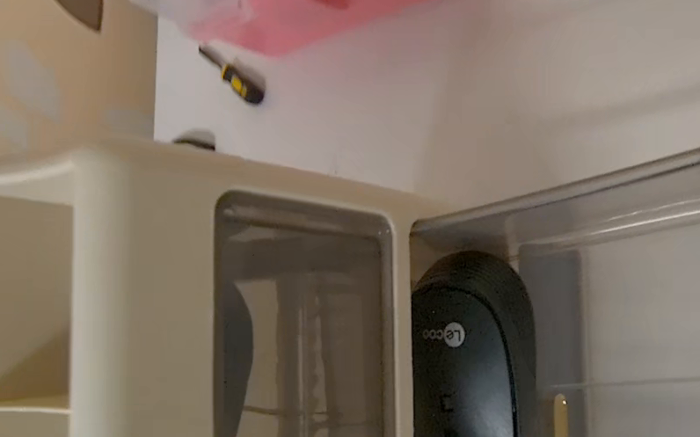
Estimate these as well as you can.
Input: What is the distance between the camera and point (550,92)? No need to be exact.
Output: Approximately 34 cm.
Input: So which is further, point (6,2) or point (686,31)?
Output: Point (6,2).
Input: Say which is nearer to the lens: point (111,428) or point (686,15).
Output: Looks like point (111,428).
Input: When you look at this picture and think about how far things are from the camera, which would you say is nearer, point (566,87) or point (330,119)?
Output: The nearer one is point (566,87).
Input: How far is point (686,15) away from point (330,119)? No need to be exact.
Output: It comes to 26 cm.
